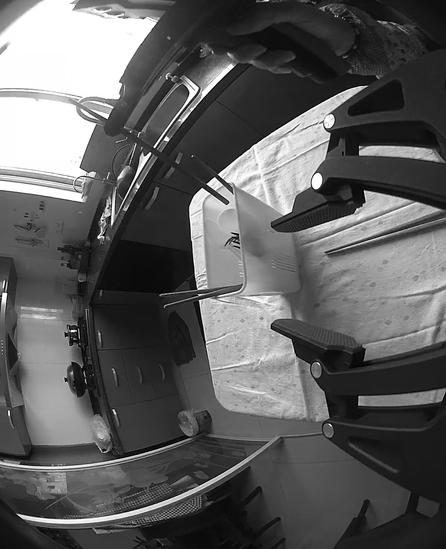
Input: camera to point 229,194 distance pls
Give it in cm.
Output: About 26.8 cm
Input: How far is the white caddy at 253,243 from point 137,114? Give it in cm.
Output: About 119.8 cm
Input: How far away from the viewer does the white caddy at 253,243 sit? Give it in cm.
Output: About 25.2 cm
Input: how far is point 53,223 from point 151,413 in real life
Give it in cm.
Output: About 176.1 cm
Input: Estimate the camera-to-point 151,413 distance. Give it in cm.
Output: About 140.1 cm
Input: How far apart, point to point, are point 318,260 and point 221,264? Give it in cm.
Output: About 16.2 cm
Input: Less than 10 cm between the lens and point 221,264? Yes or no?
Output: No
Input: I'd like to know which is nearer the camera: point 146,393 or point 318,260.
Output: Point 318,260
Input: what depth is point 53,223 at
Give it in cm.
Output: About 127.2 cm
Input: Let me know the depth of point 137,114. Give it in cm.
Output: About 86.4 cm
